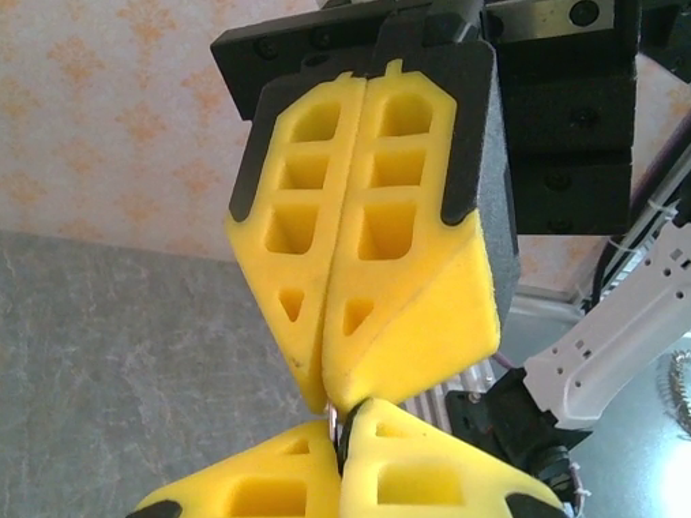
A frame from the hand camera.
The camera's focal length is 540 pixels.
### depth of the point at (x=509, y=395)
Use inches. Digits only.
20.2

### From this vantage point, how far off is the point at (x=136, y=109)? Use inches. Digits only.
24.0

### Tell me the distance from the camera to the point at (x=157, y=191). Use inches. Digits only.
27.1

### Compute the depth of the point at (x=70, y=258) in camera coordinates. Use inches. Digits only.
25.4

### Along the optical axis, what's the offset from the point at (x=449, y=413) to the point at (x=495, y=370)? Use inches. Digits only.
4.8

